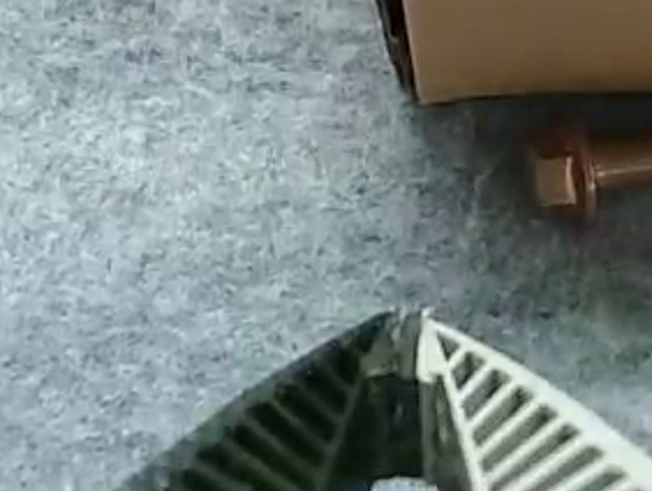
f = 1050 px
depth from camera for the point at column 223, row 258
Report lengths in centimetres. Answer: approximately 15.9 centimetres
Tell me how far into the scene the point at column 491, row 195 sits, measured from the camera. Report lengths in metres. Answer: approximately 0.158 metres
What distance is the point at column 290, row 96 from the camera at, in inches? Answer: approximately 6.4 inches
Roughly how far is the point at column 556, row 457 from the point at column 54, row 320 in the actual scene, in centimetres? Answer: approximately 8.6 centimetres
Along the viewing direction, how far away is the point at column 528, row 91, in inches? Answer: approximately 6.0 inches
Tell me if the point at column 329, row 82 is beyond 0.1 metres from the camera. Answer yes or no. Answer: yes
